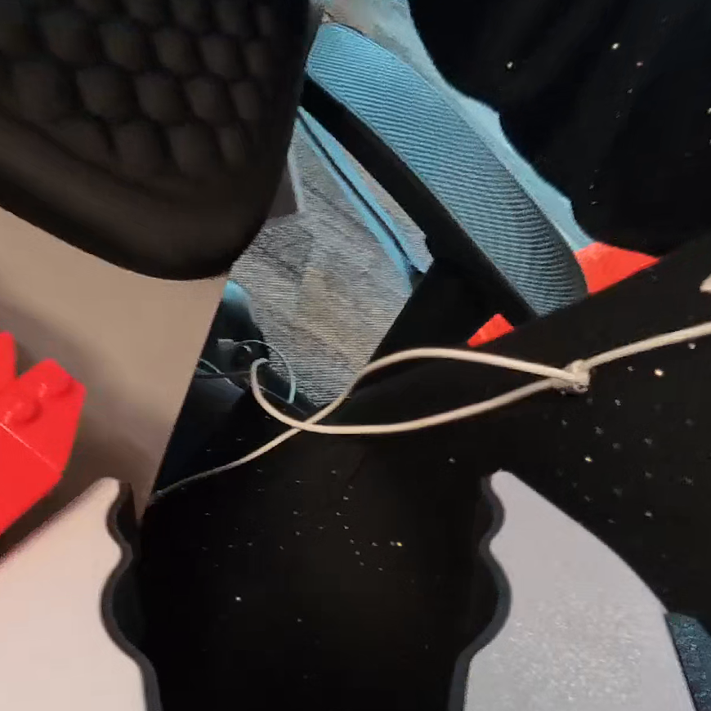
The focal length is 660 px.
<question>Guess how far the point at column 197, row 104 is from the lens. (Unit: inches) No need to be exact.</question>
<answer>8 in.</answer>
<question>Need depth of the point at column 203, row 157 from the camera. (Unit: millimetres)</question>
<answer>189 mm.</answer>
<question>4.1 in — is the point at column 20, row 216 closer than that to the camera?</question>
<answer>No.</answer>
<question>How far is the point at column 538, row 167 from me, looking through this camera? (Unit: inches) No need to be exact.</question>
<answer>13 in.</answer>
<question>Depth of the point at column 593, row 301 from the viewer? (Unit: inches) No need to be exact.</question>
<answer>8 in.</answer>
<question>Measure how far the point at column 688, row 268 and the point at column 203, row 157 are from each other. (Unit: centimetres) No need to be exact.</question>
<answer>13 cm.</answer>
